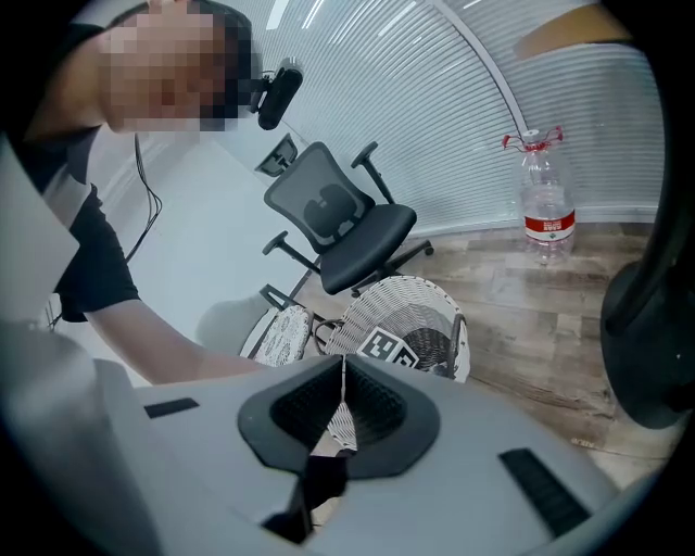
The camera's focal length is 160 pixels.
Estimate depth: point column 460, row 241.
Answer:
87.8 centimetres.
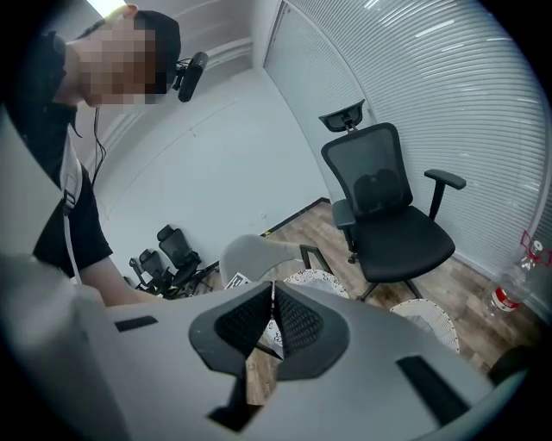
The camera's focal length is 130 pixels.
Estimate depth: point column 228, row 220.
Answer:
209.1 centimetres.
